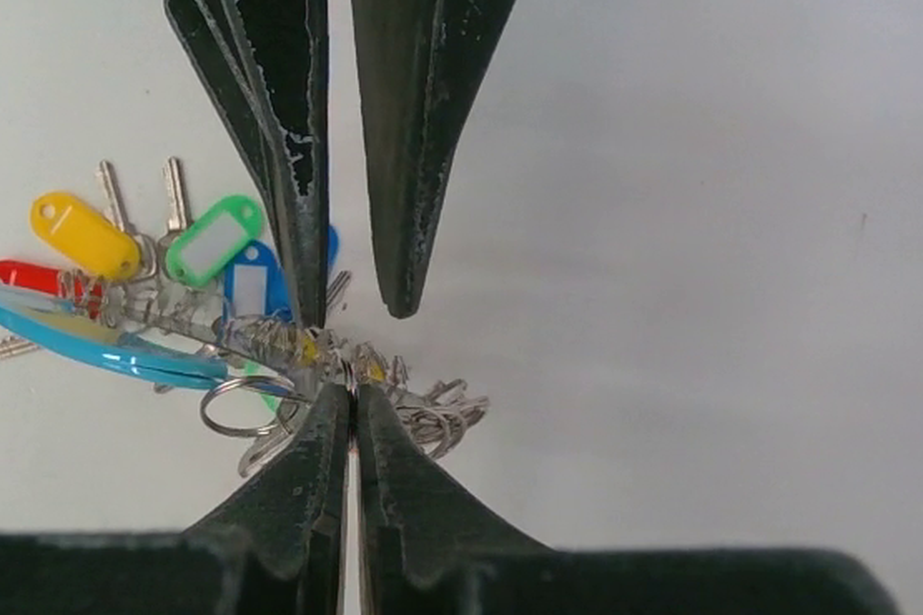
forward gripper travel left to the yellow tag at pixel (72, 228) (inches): 5.4
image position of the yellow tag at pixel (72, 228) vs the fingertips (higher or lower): higher
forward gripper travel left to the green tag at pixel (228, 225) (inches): 5.9
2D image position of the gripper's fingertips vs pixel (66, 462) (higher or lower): higher
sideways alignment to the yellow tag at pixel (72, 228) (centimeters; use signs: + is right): -11.8
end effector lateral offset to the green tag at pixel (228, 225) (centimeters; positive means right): -5.5
